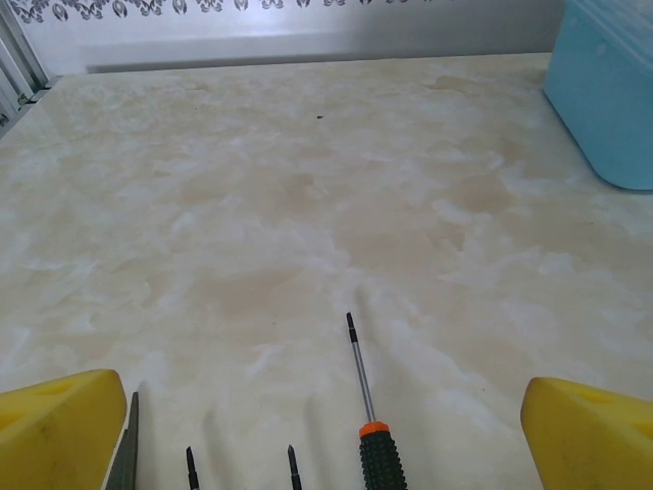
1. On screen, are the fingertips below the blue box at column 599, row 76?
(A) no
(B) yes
B
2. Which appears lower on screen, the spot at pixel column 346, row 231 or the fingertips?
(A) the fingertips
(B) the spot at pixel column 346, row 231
A
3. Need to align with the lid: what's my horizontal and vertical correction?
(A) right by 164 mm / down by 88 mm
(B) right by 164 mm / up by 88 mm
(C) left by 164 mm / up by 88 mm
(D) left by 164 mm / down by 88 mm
B
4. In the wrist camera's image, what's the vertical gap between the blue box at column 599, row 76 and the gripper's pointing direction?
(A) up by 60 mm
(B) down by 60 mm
A
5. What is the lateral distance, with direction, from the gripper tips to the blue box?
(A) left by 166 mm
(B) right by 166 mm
B
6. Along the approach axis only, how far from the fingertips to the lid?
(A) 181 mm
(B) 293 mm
A
